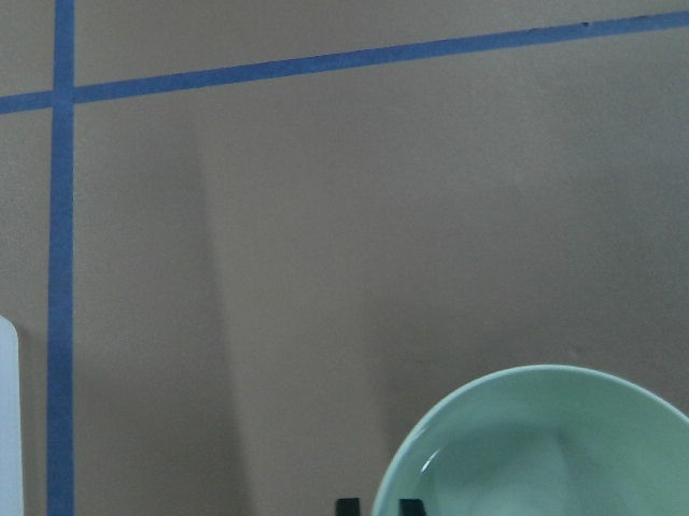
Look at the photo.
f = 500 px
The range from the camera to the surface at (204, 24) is 0.253 metres.
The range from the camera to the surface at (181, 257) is 0.214 metres.
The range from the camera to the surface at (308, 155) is 0.231 metres.
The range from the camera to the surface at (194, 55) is 0.247 metres.
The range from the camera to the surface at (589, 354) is 0.206 metres.
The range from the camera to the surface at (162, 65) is 0.244 metres.
